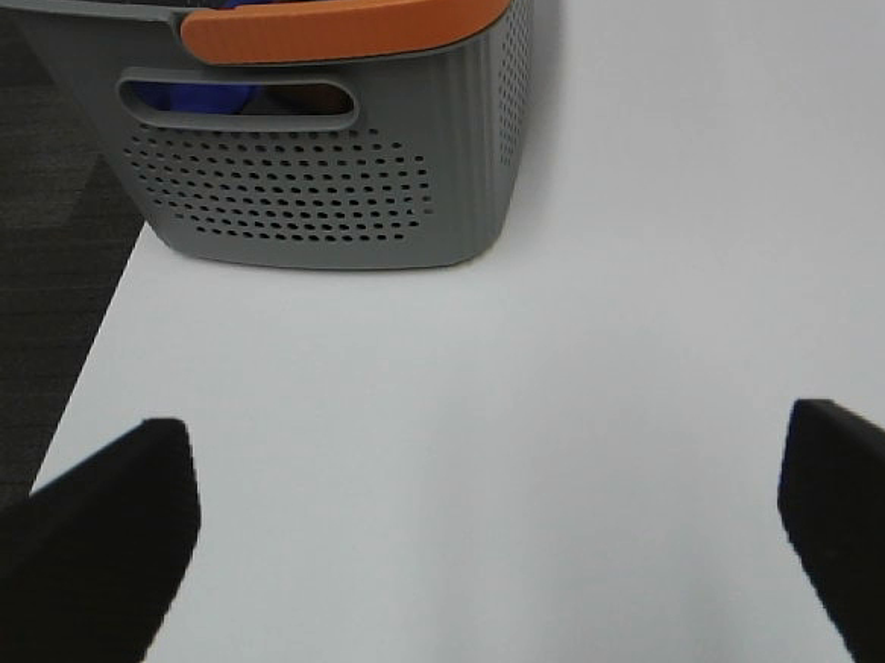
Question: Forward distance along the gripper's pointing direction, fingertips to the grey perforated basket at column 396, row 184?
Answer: 302 millimetres

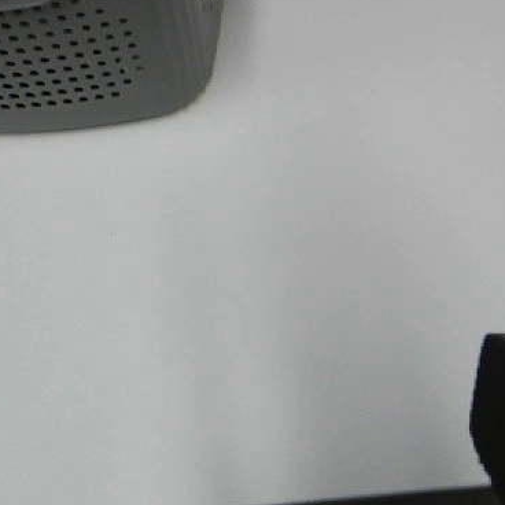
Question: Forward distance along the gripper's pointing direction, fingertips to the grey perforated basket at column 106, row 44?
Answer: 296 millimetres

